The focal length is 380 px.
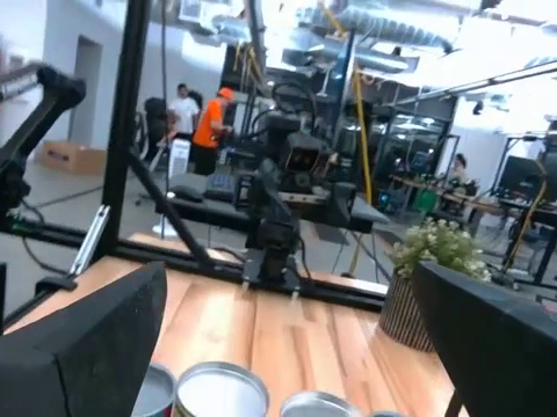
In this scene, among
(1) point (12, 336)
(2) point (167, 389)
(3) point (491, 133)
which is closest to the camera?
(1) point (12, 336)

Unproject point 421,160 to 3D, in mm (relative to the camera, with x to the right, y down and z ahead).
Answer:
(2032, -685, 5451)

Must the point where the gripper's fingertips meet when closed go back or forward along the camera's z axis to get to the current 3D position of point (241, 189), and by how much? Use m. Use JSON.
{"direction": "forward", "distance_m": 0.426}

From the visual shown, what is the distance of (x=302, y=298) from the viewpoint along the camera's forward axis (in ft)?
2.654

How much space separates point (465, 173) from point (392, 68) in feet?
5.820

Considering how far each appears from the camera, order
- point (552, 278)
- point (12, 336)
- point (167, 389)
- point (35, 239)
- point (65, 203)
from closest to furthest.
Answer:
point (12, 336) < point (167, 389) < point (35, 239) < point (65, 203) < point (552, 278)

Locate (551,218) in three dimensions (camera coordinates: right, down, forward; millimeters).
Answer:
(3055, 111, 4326)

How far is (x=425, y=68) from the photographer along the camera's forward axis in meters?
5.220

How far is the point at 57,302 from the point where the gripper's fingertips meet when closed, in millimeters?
591

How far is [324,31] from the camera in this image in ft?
16.067

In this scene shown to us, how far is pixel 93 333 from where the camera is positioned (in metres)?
0.067

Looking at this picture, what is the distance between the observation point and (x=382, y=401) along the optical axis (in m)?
0.529

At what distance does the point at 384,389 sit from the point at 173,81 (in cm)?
552.3

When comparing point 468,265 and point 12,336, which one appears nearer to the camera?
point 12,336

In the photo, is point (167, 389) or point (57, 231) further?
point (57, 231)

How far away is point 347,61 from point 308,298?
704mm

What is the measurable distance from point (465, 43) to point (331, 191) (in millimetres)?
4880

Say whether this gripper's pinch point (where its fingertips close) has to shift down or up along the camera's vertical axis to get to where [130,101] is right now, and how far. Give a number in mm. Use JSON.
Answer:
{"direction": "up", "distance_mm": 231}

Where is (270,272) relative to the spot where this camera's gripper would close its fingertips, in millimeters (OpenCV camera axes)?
(-22, 119, 703)

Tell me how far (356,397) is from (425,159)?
5381mm

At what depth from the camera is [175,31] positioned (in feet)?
17.632

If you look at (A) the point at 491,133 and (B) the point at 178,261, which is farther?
(A) the point at 491,133

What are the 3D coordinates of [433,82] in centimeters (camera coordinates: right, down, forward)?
(212.6, -173.2, 527.4)

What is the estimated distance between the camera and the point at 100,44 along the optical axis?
17.756 feet

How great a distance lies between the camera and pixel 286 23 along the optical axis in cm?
483.1

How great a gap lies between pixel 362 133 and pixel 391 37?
12.662 feet

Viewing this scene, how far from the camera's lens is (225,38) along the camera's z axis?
17.404ft
